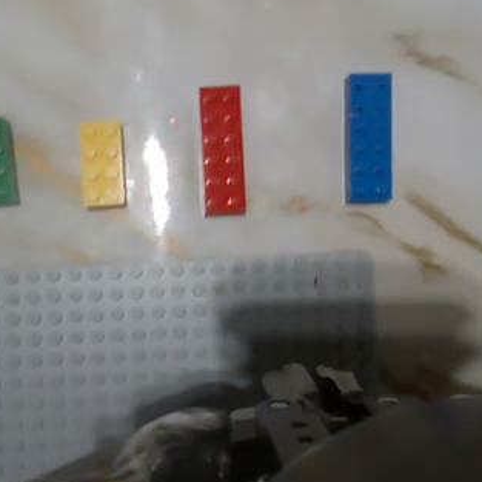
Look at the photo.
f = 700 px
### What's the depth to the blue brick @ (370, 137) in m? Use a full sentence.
From the viewpoint of this photo, the blue brick @ (370, 137) is 0.264m away.

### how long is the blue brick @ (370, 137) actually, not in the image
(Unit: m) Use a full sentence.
The maximum extent of the blue brick @ (370, 137) is roughly 0.049m.

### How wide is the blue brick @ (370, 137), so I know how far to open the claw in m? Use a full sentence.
Width-wise, the blue brick @ (370, 137) comes in at 0.017m.

